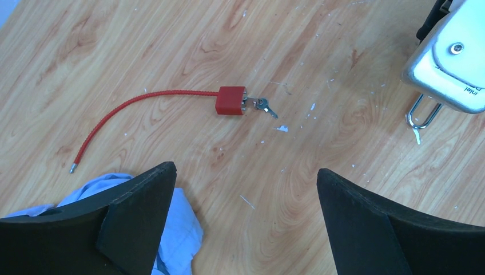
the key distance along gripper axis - 5 inches
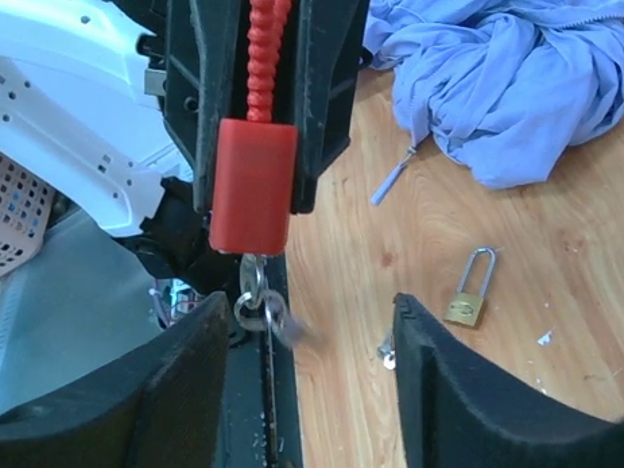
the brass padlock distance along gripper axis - 7 inches
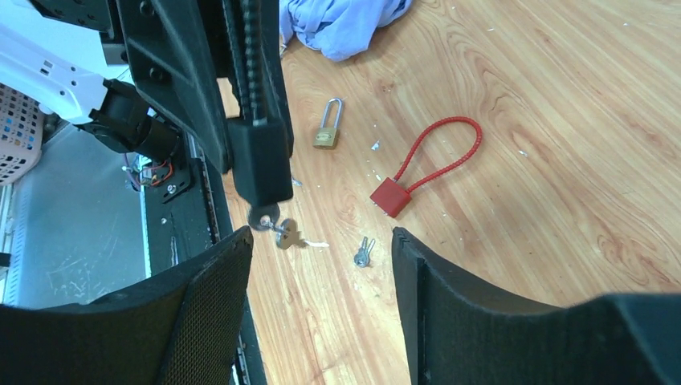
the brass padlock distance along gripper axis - 10 inches
